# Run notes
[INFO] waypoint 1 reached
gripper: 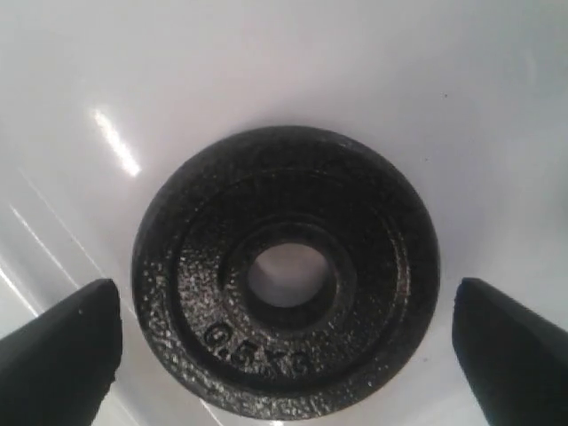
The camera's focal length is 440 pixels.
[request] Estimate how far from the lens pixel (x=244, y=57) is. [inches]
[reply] roughly 5 in
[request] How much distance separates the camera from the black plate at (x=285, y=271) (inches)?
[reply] roughly 6 in
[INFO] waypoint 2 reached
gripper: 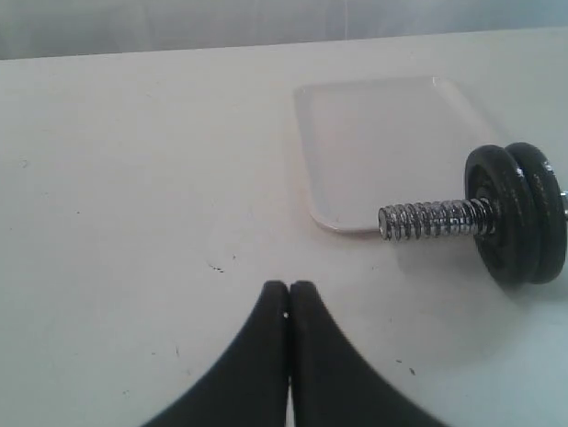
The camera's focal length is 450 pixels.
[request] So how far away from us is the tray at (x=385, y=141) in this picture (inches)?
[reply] roughly 18 in
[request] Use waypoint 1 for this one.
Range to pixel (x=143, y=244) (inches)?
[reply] roughly 5 in
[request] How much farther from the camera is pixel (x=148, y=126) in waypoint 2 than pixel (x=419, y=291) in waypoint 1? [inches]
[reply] 14 in
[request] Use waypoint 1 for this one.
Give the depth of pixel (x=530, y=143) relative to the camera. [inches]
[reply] roughly 6 in
